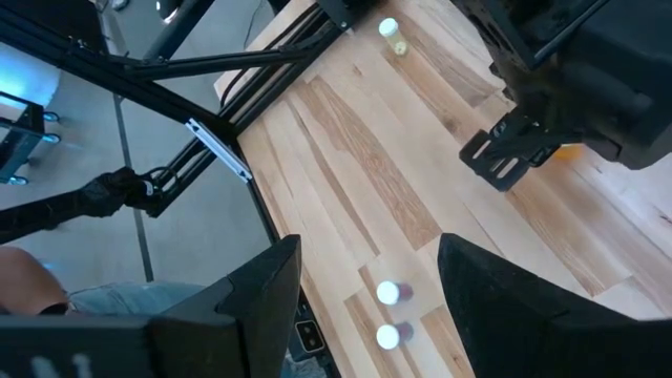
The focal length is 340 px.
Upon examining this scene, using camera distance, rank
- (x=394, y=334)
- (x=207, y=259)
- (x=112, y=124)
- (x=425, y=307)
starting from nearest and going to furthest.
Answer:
(x=394, y=334) < (x=425, y=307) < (x=207, y=259) < (x=112, y=124)

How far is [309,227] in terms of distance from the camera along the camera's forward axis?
0.563 meters

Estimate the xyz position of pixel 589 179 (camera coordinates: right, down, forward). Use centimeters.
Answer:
(28.2, -1.3, 38.1)

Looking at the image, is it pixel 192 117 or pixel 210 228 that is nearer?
pixel 192 117

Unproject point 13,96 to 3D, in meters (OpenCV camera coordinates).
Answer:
(-2.828, -0.822, 2.932)

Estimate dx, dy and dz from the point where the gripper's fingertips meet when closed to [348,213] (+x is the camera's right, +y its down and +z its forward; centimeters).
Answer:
(0.3, 1.7, 42.2)

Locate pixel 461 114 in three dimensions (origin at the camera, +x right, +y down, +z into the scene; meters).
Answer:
(0.171, -0.106, 0.476)

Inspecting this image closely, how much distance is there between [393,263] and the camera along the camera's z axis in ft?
1.558

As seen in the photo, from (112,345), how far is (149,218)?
7.628 feet

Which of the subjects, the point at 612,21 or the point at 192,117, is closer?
the point at 612,21

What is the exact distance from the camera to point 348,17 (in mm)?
601

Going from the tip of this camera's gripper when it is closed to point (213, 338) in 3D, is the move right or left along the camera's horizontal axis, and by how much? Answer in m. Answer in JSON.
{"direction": "left", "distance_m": 0.029}

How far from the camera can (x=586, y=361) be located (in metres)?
0.050

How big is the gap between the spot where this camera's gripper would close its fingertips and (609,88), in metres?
0.154

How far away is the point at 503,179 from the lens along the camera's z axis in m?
0.293

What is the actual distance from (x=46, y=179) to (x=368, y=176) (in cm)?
364.3

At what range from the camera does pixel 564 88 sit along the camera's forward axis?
0.192 meters

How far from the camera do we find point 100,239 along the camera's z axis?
90.68 inches

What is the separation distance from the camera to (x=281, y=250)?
0.092m

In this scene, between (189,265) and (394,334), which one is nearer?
(394,334)

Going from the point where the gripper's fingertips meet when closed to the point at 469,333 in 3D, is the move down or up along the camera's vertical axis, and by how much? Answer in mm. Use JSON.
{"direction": "down", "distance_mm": 17}

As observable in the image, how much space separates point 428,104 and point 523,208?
0.653 feet

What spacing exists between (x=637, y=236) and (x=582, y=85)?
266mm

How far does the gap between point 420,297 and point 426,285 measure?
0.019 meters

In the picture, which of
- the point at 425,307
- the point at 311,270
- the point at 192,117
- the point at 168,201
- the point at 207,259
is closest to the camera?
the point at 425,307

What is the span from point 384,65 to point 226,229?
1360 millimetres

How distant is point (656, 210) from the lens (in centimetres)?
34.5
